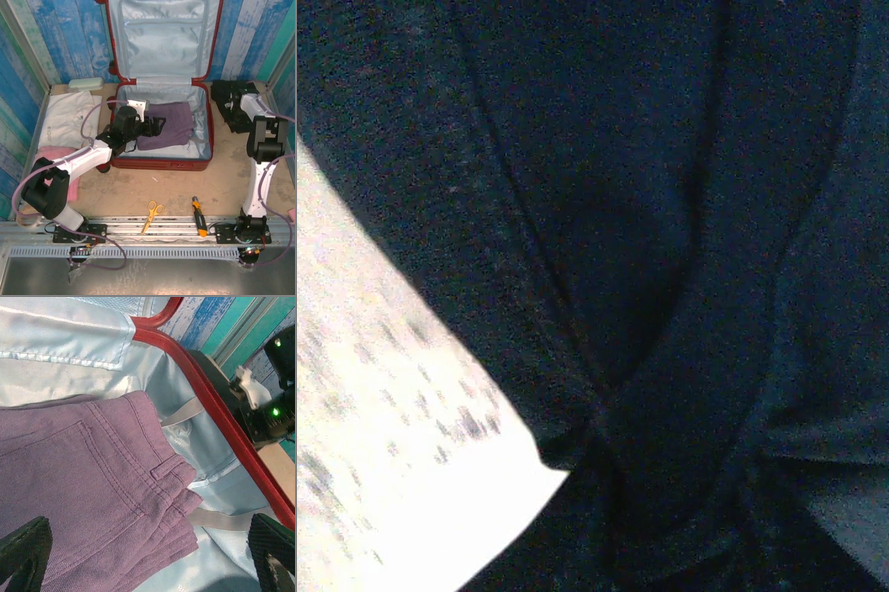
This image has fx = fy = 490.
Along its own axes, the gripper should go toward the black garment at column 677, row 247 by 0 cm right and 4 cm up.
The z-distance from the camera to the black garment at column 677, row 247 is 8 cm.
